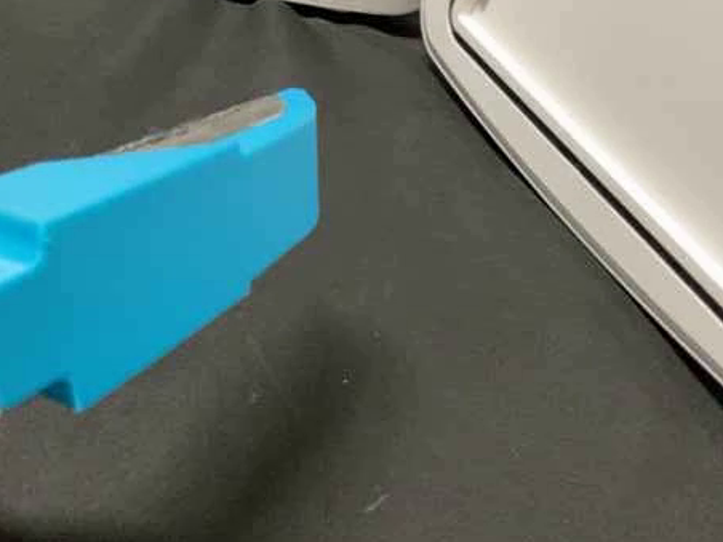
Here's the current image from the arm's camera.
(1) distance from camera to the surface at <416, 189>? (Unit: centimetres)
Solution: 30.3 cm.
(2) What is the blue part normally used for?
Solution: It is a gripper finger, used for grasping and holding objects.
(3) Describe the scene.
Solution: A blue gripper finger with a grey pad reaches in from the left over a dark cloth-like surface. A pale grey object with a raised, rounded rim sits at the upper right. Part of another pale object shows at the top edge.
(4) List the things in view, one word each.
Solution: Gripper, cloth, tray
